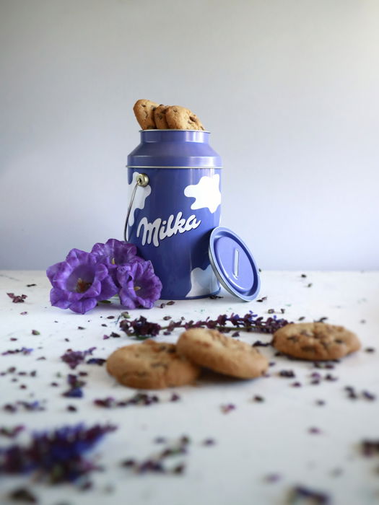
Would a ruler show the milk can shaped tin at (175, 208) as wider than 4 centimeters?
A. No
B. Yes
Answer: B
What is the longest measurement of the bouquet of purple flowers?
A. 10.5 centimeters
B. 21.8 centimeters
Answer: A
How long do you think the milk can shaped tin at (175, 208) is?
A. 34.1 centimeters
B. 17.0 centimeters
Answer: B
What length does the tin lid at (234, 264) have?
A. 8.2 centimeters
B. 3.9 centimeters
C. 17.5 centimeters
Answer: A
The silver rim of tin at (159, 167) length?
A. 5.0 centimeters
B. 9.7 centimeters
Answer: B
